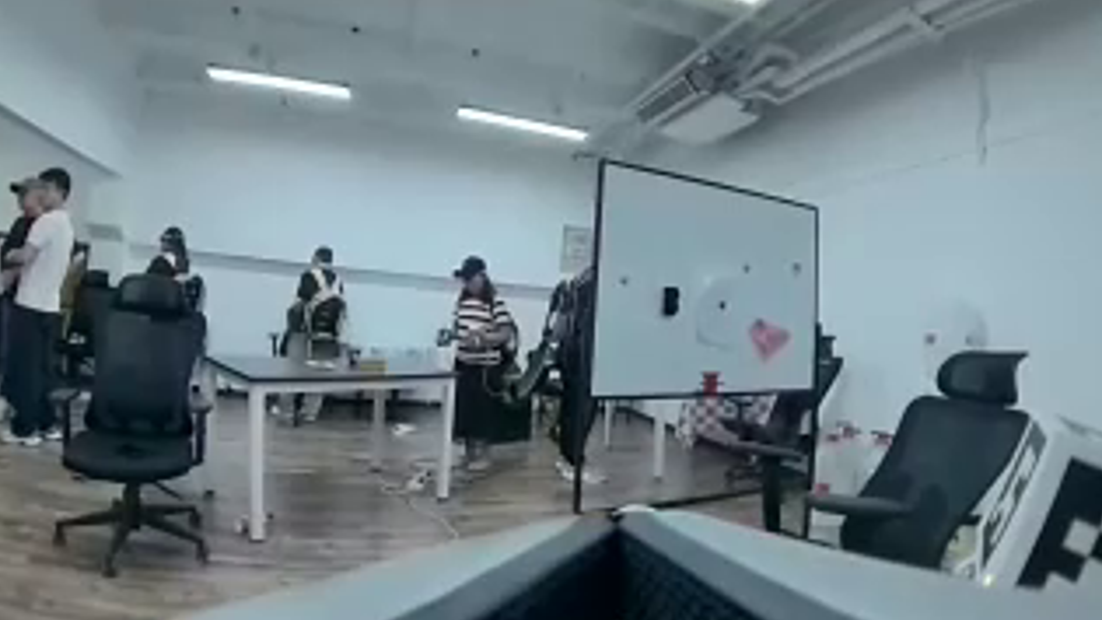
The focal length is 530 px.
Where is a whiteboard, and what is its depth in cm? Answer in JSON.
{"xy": [697, 292], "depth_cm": 206.9}
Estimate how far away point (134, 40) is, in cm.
359.2
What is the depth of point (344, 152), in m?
4.98
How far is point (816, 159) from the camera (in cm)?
368.9
